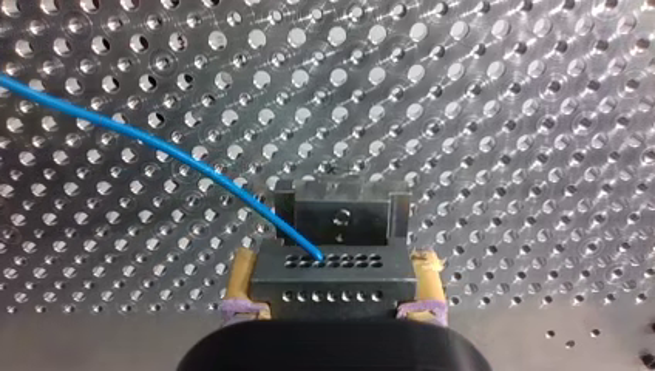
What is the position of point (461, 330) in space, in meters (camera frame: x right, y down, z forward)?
(0.091, 0.091, 0.321)

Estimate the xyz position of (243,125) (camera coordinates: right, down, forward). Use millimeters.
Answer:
(-47, -40, 256)

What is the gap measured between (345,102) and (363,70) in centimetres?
1.9

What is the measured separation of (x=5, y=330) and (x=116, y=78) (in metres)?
0.212

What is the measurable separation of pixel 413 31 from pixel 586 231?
0.528 feet

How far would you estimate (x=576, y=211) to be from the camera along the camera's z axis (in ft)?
0.905

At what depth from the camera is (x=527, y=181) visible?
0.267 metres

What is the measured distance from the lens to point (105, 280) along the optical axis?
30.7cm

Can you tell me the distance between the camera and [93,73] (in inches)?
9.62

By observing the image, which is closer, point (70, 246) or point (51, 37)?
point (51, 37)

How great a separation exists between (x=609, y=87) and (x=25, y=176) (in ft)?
1.074

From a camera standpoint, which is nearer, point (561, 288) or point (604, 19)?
point (604, 19)

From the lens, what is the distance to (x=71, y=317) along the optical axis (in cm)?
32.2

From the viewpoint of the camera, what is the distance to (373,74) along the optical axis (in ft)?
0.794

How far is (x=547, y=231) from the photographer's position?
283 mm

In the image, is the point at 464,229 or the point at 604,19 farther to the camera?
the point at 464,229

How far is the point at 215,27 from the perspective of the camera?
232 mm
